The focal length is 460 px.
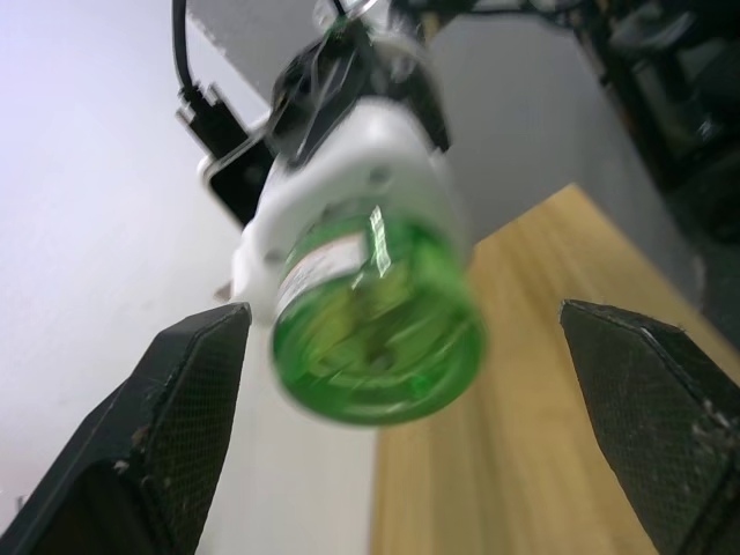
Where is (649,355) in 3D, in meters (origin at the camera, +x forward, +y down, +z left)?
(0.071, 0.012, -0.044)

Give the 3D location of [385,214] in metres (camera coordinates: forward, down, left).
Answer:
(0.113, -0.016, -0.004)

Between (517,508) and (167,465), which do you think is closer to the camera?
(167,465)

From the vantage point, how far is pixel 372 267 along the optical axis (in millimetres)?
95

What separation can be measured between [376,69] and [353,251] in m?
0.082

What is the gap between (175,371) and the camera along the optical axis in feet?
0.224

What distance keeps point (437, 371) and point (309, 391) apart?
0.100 ft

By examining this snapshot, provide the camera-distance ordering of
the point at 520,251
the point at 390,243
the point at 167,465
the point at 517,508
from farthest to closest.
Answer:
the point at 520,251 > the point at 517,508 > the point at 390,243 > the point at 167,465

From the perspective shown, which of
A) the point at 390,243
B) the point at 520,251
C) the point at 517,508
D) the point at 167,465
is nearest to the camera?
the point at 167,465

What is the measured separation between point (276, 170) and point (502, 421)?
32.0cm

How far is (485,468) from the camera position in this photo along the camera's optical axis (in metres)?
0.356

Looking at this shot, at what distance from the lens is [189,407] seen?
69 mm

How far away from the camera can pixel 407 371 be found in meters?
0.108

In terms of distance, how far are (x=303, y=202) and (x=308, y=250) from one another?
0.051ft

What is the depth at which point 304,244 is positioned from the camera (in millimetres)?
114

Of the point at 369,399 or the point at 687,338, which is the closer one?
the point at 687,338

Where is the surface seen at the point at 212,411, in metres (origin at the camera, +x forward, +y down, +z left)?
(0.077, 0.023, 0.026)

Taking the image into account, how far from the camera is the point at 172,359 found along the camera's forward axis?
7.0 cm

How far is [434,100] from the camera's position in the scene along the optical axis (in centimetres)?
18.7

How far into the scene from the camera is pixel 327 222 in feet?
0.383

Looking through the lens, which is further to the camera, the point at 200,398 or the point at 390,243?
the point at 390,243

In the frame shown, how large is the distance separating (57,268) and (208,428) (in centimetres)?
35.5

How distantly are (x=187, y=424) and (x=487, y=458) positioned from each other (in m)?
0.341
